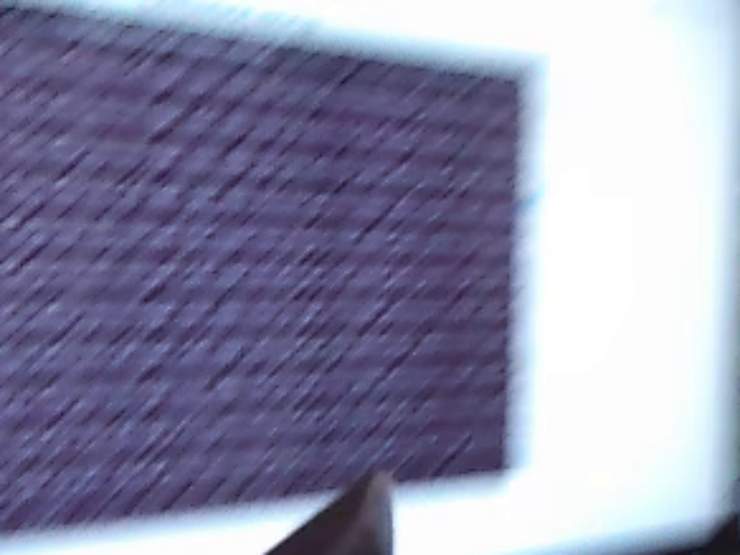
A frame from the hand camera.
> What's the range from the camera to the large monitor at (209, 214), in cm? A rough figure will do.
49 centimeters or so.
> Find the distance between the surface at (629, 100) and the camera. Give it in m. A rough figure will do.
Its depth is about 0.59 meters.
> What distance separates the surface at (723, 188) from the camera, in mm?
Somewhere near 624 millimeters.
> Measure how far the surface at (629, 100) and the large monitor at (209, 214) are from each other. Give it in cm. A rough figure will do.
About 24 centimeters.
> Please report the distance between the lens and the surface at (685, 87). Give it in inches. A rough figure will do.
Approximately 24 inches.
